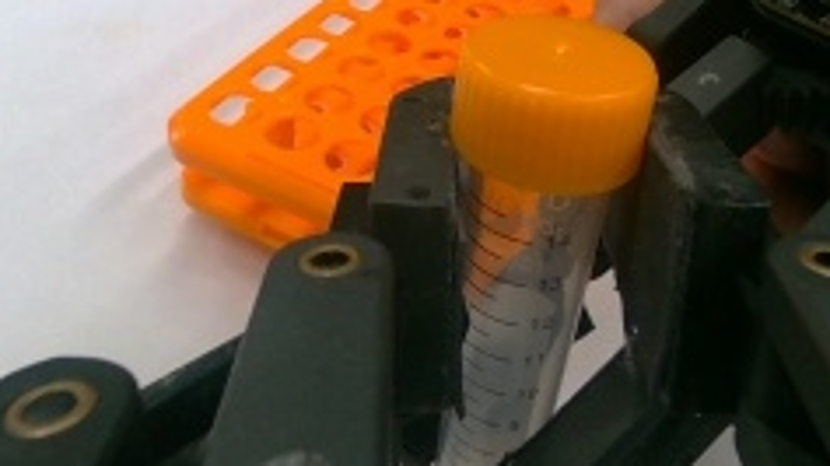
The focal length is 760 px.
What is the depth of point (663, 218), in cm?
8.3
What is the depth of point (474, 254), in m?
0.10
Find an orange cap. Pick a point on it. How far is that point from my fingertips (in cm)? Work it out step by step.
Where the fingertips would meet: pixel (522, 146), depth ≈ 11.2 cm
Orange cap: pixel (555, 99), depth ≈ 8.3 cm
Ahead = object depth − fingertip depth = 8.3 − 11.2 = -2.9 cm
Right of the fingertips ≈ 0.1 cm
Down from the fingertips ≈ -0.6 cm
Total distance = √(ahead² + right² + down²) = √((-2.9)² + 0.1² + (-0.6)²) = 3.0 cm
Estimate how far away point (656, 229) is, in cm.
8.6
